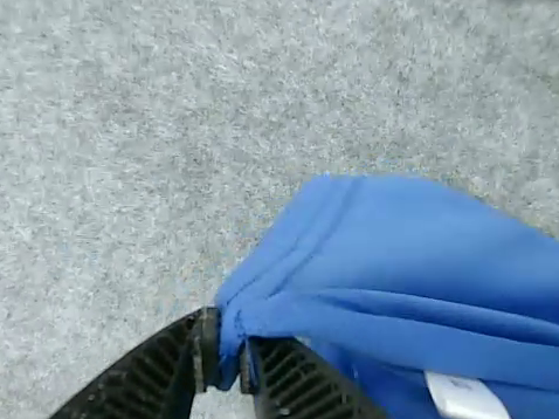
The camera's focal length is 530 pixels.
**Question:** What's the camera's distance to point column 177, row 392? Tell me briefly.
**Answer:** Around 10.1 centimetres.

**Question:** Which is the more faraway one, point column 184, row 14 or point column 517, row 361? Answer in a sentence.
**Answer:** Point column 184, row 14 sits farther back.

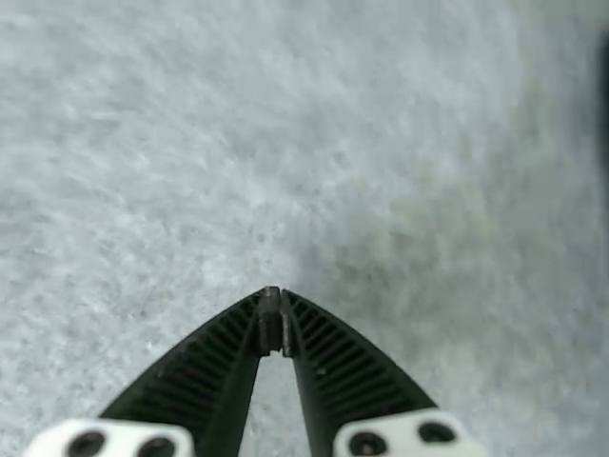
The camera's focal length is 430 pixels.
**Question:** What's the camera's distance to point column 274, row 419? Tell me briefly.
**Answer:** Around 16.4 centimetres.

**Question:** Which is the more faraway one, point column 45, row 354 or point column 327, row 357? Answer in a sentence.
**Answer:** Point column 45, row 354 sits farther back.

